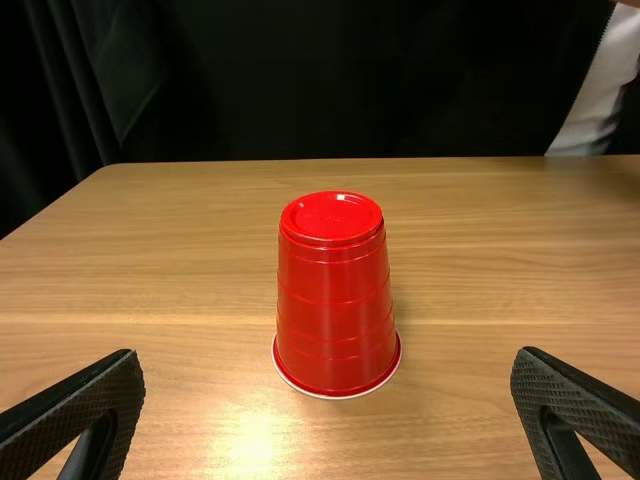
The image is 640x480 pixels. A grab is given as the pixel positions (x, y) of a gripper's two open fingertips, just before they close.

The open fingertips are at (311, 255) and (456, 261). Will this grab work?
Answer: No

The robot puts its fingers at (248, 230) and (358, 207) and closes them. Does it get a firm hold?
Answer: No

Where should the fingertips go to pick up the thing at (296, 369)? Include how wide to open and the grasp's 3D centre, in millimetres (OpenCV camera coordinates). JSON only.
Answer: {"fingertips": [[262, 266], [404, 262]], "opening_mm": 87, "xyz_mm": [6, 16, 240]}

